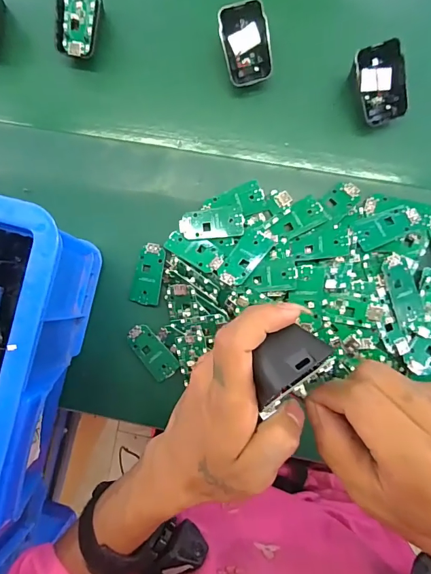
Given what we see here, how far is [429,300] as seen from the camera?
396mm

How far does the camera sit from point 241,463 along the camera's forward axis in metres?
0.211

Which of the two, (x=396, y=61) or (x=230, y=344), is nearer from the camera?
(x=230, y=344)

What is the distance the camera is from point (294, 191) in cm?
41.1

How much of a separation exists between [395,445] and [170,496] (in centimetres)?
14.5

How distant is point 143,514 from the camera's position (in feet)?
0.842

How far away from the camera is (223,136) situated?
430mm

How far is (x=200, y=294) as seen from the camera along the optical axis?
0.394m

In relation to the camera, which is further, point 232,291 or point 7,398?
point 232,291

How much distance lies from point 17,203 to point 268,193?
24.0 centimetres

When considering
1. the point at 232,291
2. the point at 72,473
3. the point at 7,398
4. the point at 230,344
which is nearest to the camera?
the point at 230,344

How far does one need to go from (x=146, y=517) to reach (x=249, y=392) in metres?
0.131

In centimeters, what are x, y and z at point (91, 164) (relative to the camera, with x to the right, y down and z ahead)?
(-13.5, -13.0, 42.2)

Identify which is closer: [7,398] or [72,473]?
[7,398]

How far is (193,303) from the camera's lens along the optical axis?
1.302ft

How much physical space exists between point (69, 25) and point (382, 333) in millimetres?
440

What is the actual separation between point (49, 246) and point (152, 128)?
0.217 metres

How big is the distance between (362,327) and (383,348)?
30mm

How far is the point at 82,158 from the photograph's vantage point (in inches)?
16.66

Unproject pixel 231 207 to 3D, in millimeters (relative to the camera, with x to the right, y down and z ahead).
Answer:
(14, -79, 408)

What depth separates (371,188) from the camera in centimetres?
41.3

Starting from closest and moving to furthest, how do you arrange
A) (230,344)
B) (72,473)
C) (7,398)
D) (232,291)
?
(230,344) < (7,398) < (232,291) < (72,473)

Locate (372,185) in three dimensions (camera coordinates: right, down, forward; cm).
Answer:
(15.6, -10.0, 41.4)
